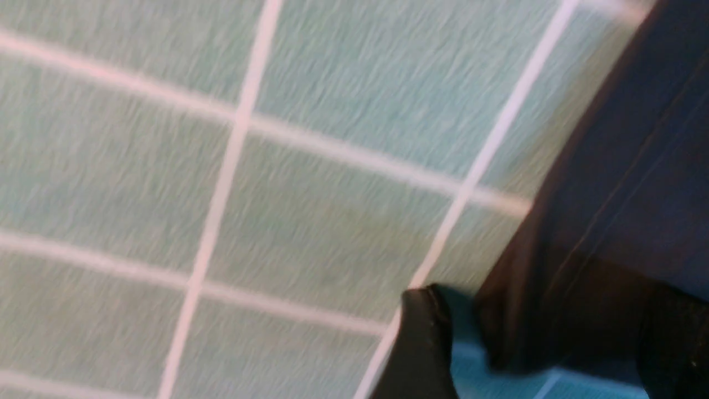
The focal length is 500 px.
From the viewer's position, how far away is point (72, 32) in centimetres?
9.6

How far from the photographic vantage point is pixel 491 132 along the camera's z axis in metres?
0.109

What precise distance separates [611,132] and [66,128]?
0.113 meters

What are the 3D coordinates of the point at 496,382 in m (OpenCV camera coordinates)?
(0.039, 0.048, 0.138)

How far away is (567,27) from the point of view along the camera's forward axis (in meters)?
0.100

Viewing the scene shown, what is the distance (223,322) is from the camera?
0.421ft

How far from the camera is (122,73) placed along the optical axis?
0.099m

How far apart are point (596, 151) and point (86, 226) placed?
0.373ft

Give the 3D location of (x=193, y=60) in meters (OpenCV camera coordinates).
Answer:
(-0.032, -0.029, 0.099)

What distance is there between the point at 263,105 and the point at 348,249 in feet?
0.131

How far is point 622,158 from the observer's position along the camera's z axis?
4.23 inches

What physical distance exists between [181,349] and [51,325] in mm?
32

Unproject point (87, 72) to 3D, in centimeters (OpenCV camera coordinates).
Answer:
(-5.3, -2.6, 9.9)

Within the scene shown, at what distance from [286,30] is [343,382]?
0.094 meters

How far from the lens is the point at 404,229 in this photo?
0.119 meters

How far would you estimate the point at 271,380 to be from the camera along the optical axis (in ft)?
0.454

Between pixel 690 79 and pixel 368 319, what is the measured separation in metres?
0.089

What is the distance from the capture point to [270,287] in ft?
0.410
